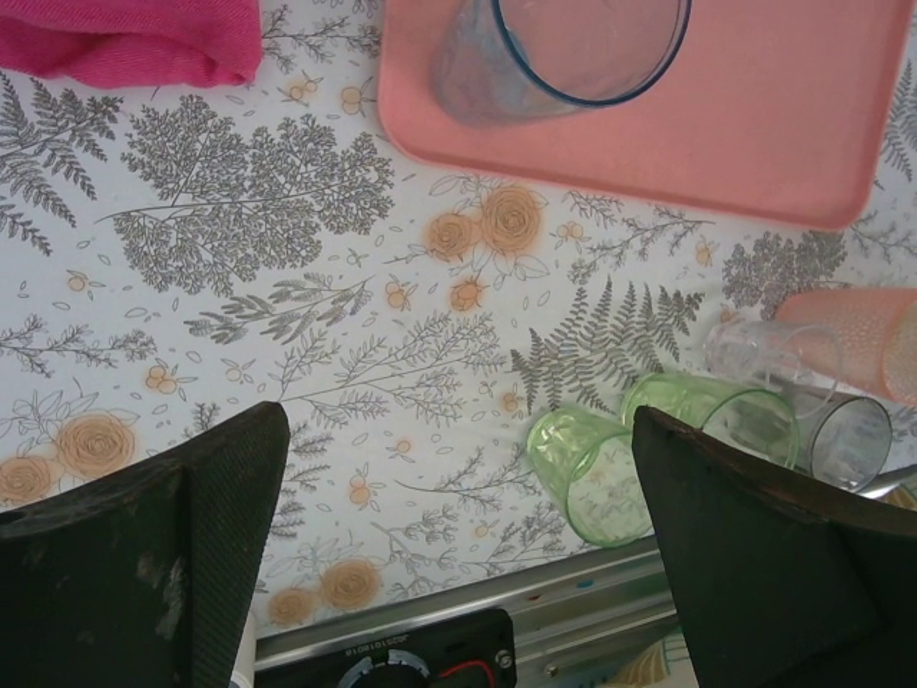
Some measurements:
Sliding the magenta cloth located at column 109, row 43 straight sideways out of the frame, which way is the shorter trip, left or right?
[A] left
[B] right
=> A
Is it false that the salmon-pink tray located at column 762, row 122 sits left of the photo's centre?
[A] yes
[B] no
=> A
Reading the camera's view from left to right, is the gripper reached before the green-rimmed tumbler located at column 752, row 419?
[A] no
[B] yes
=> B
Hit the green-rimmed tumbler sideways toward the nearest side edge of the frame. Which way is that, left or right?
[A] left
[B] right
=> B
